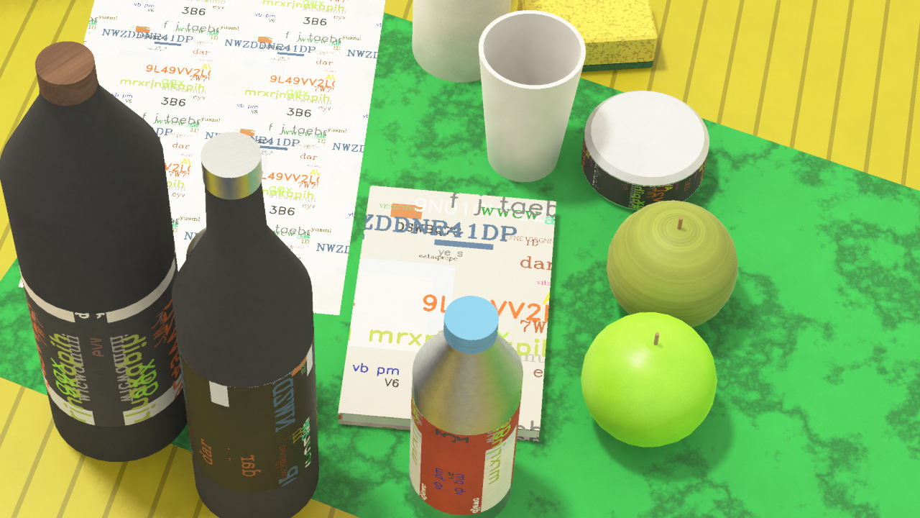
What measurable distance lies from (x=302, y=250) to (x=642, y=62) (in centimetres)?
29.1

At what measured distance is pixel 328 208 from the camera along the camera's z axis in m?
1.402

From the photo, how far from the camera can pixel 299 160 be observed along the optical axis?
1427 mm

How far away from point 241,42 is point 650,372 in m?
0.432

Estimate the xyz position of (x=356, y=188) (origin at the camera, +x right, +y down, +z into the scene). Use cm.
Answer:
(-7.1, -4.8, 141.3)

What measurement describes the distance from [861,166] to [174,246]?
0.516 m

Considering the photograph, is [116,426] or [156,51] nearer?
[116,426]

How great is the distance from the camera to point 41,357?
1226 millimetres

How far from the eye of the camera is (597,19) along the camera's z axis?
147.2 centimetres

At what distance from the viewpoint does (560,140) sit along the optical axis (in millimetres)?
1404

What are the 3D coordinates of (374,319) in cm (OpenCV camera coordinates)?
(-5.5, 3.9, 133.2)

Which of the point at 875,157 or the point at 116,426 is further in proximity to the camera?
the point at 875,157

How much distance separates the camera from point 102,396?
1218mm

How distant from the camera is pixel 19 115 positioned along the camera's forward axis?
1.444 m

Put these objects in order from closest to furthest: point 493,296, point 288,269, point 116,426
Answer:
1. point 288,269
2. point 116,426
3. point 493,296

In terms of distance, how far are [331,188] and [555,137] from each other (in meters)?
0.157

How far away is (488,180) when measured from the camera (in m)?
1.422

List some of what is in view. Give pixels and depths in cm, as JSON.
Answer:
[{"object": "bottle", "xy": [464, 415], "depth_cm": 116.0}, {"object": "book", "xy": [430, 273], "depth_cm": 135.6}]
